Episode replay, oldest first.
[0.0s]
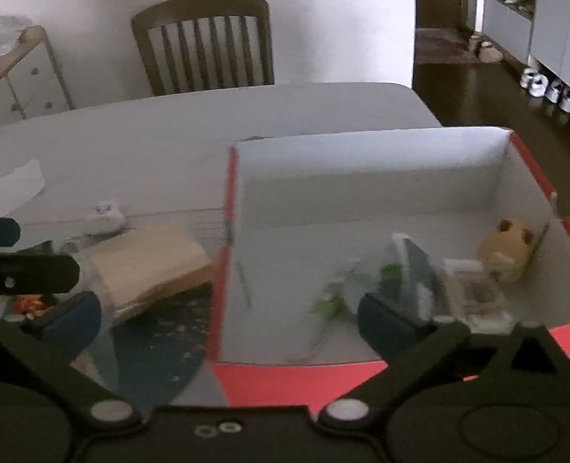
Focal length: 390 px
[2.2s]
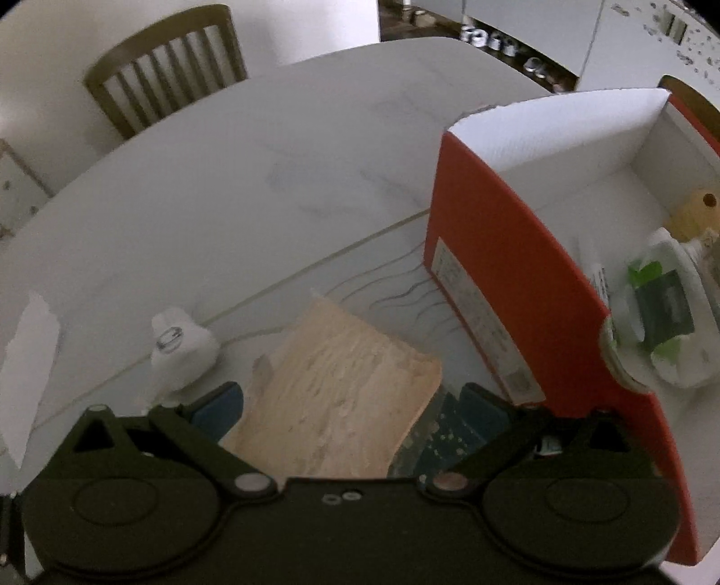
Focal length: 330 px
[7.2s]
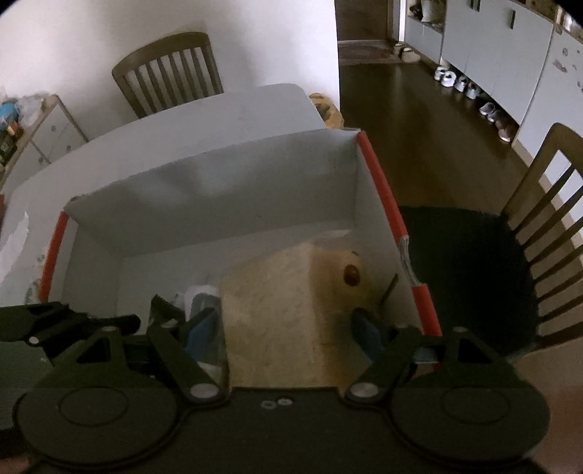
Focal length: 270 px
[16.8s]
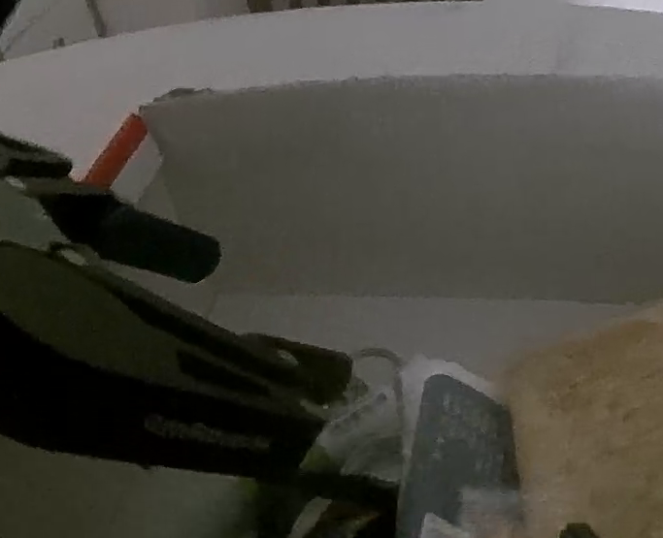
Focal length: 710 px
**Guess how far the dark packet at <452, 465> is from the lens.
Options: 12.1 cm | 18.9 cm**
18.9 cm

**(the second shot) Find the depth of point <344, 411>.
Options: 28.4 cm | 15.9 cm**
15.9 cm

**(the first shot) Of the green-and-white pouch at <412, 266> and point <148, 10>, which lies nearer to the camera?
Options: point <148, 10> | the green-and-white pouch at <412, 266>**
the green-and-white pouch at <412, 266>

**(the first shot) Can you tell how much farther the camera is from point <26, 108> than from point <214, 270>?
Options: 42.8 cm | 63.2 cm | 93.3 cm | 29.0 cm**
63.2 cm

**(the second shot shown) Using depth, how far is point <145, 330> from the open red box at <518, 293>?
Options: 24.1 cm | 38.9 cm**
24.1 cm

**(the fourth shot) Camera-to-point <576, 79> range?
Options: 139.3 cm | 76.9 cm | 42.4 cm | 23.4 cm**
23.4 cm

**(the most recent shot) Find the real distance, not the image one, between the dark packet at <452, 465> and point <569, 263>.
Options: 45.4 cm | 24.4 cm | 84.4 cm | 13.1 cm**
13.1 cm

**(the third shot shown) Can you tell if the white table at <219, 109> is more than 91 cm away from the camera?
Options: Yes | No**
No

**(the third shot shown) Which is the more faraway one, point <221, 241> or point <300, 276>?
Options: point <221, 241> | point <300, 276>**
point <221, 241>

